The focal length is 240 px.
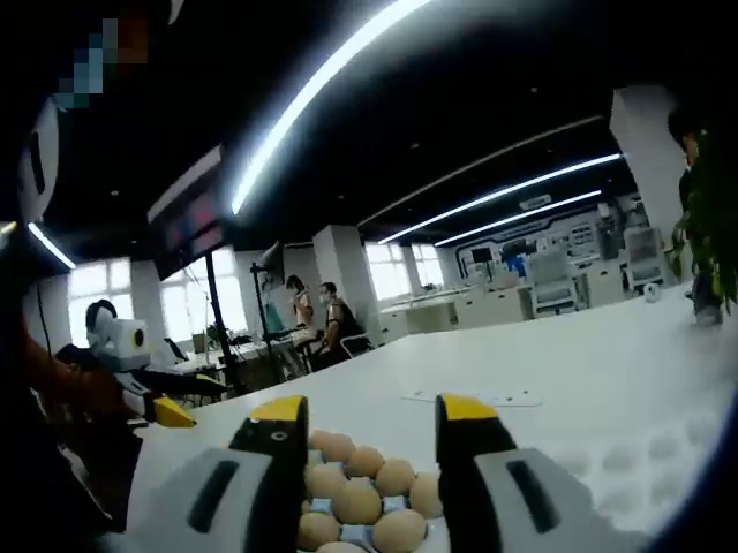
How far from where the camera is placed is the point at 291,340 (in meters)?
2.082

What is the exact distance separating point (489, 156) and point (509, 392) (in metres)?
3.610

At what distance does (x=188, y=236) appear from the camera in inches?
28.18

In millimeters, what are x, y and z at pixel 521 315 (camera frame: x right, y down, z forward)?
(1503, 301, 2093)

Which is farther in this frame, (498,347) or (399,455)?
(498,347)

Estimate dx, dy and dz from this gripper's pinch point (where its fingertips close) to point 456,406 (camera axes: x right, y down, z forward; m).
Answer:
(0.024, -0.004, -0.038)

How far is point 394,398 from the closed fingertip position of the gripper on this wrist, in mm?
402

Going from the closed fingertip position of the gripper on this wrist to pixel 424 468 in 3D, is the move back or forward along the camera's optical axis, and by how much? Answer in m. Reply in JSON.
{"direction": "forward", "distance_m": 0.098}

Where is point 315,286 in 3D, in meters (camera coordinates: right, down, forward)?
(-1.211, 0.024, 5.072)

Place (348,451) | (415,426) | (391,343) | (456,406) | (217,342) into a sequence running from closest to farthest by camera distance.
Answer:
1. (456,406)
2. (348,451)
3. (415,426)
4. (391,343)
5. (217,342)

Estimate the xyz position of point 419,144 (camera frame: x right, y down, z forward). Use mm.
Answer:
(581, -1744, 2599)

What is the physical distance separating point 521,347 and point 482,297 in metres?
2.001

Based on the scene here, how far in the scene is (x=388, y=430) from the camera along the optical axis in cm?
34.7

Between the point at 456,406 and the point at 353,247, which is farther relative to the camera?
the point at 353,247

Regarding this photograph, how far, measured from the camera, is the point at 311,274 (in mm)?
5102

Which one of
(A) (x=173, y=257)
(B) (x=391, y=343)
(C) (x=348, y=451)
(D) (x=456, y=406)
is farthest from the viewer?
(B) (x=391, y=343)

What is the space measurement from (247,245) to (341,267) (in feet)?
6.615

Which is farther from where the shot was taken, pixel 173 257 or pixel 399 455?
pixel 173 257

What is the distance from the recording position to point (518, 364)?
1.497 feet

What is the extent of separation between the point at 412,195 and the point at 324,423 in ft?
13.461

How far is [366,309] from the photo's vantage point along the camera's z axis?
4647mm

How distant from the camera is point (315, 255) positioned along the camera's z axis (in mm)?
5253

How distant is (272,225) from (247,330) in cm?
196.9

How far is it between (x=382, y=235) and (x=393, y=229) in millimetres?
329

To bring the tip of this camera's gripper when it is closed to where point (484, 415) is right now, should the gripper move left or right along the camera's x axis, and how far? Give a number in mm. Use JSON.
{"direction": "right", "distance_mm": 34}

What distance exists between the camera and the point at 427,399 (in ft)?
1.421

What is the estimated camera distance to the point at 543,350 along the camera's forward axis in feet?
1.544
